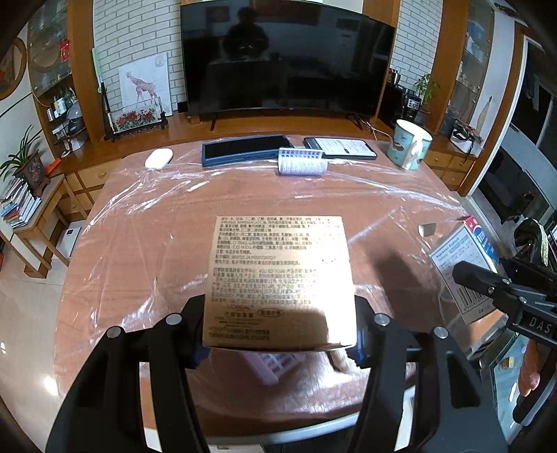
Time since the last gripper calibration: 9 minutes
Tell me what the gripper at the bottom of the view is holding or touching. It has a tan box-shaped object covered in rows of small dark writing between its black fingers.
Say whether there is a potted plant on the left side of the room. Yes, there is.
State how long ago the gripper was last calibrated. The gripper was last calibrated 9 minutes ago.
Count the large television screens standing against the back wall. There is one large television screen.
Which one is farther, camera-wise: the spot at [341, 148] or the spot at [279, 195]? The spot at [341, 148].
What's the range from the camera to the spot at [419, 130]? It's about 34.7 cm away.
